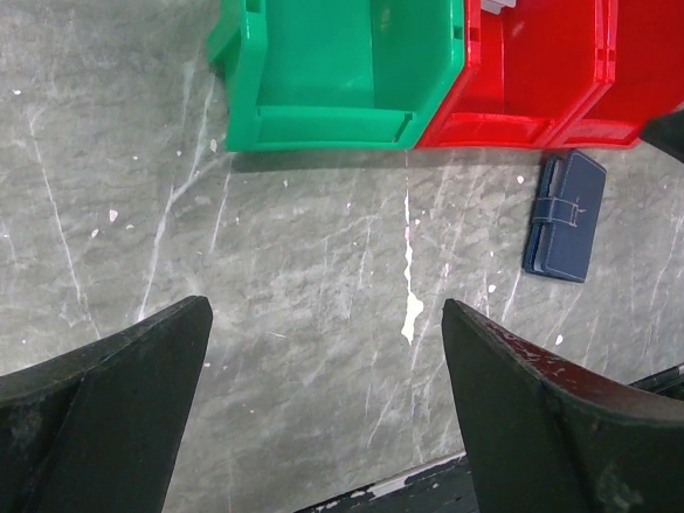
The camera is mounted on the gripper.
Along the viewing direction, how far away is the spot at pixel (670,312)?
It's about 51.8 centimeters away.
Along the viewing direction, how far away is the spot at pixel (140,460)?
It's about 9.9 centimeters away.
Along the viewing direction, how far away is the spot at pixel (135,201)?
It's about 24.9 centimeters away.
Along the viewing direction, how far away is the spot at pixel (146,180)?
It's about 25.0 centimeters away.
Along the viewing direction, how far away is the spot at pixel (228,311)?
It's about 27.9 centimeters away.
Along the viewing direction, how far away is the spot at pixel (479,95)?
It's about 35.3 centimeters away.
